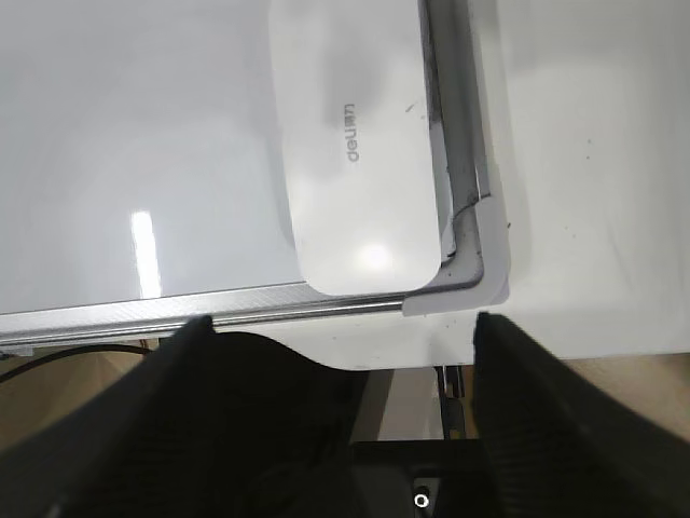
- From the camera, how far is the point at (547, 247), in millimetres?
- roughly 244 millimetres
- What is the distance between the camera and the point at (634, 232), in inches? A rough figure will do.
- roughly 9 inches
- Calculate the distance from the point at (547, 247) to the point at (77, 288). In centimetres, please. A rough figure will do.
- roughly 24 centimetres
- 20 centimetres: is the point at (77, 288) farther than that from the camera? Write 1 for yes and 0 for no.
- 1
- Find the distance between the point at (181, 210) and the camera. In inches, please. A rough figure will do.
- roughly 11 inches
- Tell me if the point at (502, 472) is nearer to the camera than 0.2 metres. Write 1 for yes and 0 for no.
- 1
